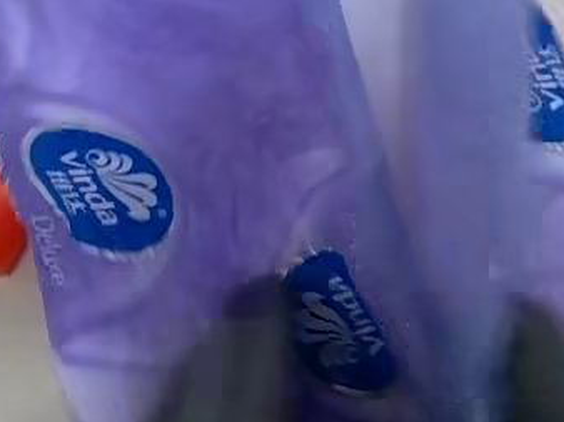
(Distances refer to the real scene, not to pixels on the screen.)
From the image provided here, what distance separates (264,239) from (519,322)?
0.137ft

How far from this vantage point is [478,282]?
74 millimetres

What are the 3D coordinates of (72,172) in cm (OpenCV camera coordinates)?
(-3.3, -0.6, 10.5)

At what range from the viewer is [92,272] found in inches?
4.24

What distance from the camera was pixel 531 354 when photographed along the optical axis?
65mm

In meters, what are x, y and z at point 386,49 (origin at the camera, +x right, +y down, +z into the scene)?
(0.014, -0.022, 0.092)

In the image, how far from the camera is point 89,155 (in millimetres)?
105

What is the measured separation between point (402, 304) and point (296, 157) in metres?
0.030

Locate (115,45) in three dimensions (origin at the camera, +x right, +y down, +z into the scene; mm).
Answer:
(-27, -26, 107)

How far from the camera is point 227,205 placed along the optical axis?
10.4 cm

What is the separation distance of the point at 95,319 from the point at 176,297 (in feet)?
0.048

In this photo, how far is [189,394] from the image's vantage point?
0.066m

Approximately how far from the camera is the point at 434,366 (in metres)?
0.077

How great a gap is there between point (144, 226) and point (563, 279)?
0.213 ft

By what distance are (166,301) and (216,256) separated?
11mm

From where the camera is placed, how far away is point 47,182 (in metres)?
0.106

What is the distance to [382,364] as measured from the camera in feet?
0.294

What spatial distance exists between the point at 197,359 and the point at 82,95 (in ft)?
0.171
